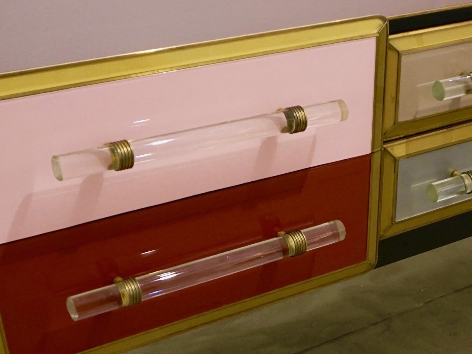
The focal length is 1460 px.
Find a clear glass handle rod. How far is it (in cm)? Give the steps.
Position in the image: (194, 140)
Edges: (53, 170), (346, 110)
Span in the image = sqrt((346 - 53)**2 + (170 - 110)**2) = 299 px
Actual span ~ 37.9 cm
Distance from the camera = focal length * actual span / span in the image = 1460 * 37.9 / 299 = 185.1 cm
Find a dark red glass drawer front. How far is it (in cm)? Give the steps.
Position in the image: (164, 248)
Edges: (0, 309), (367, 197)
Span in the image = sqrt((367 - 0)**2 + (309 - 197)**2) = 384 px
Actual span ~ 50.0 cm
Distance from the camera = focal length * actual span / span in the image = 1460 * 50.0 / 384 = 190.1 cm
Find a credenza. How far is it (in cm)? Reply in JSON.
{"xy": [300, 116], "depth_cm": 192.2}
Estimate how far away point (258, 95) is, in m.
1.907
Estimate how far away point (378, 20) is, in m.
1.977
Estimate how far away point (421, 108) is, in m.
2.084
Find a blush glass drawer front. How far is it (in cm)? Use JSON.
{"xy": [180, 131], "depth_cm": 185.4}
